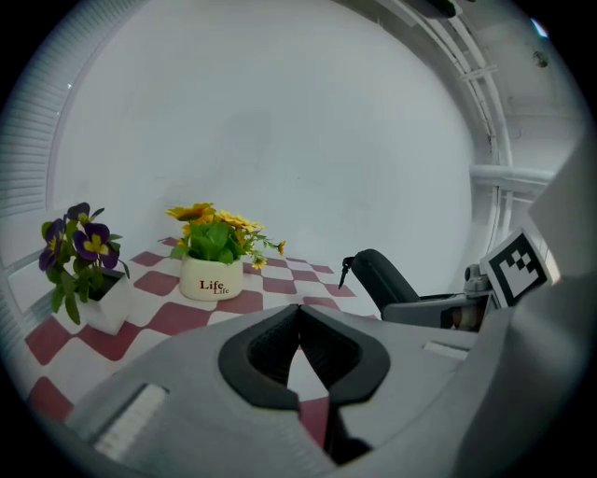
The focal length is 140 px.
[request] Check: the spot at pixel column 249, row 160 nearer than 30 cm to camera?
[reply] no
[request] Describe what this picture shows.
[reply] A fisheye view past a gripper's black jaws shows two potted flowering plants, one yellow and one purple, on a red-and-white checkered surface, with a white wall behind and another black gripper-like device to the right.
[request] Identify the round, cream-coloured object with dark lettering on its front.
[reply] It is a flowerpot with the word "Life" on it.
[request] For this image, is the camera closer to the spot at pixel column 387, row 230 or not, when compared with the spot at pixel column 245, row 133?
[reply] no
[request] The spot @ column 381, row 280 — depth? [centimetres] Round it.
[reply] 17
